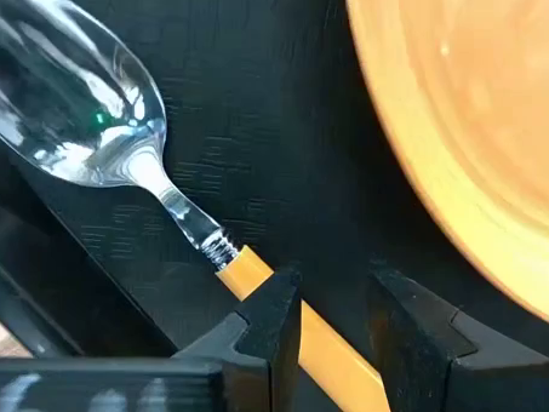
The z-distance from the camera to pixel 329,138 is 131 millimeters.
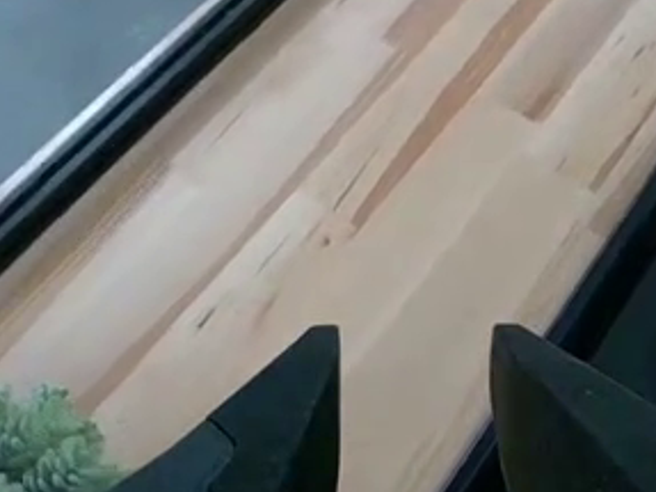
The z-distance from the camera to pixel 350,273 is 381 millimeters.
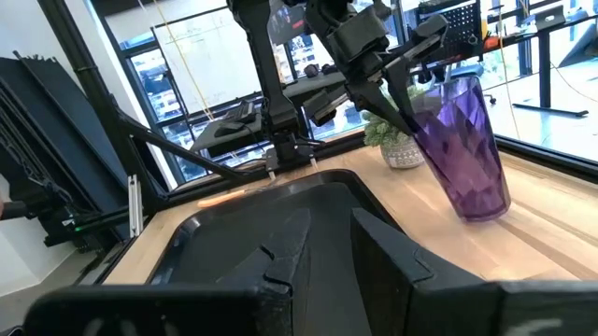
The z-distance from the camera to pixel 274,264 is 65 millimeters.
